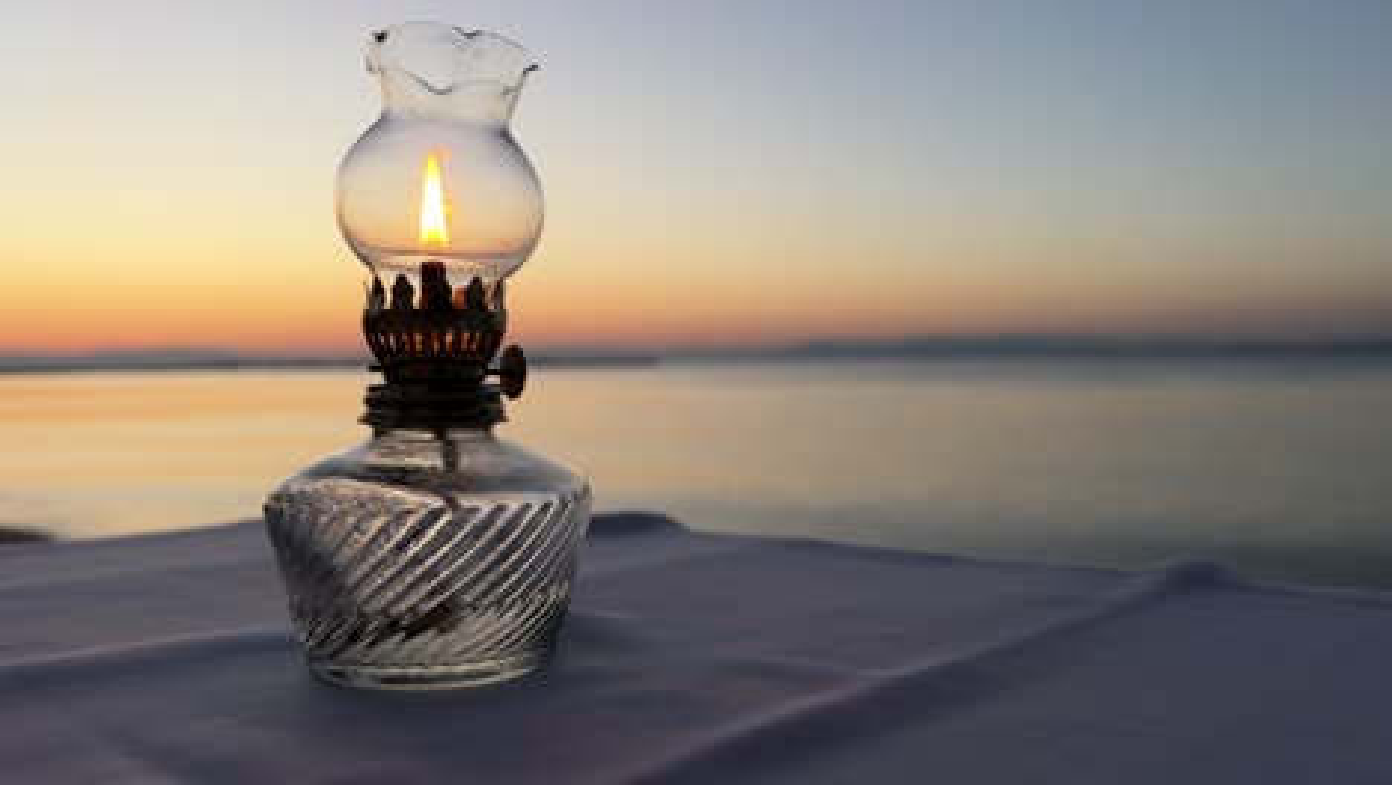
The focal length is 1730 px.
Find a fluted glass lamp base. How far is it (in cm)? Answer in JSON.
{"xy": [429, 560], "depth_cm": 47.2}
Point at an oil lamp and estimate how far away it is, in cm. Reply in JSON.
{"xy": [432, 453], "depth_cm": 48.7}
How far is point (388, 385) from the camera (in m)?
0.493
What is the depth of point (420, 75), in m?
0.523
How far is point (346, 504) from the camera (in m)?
0.473
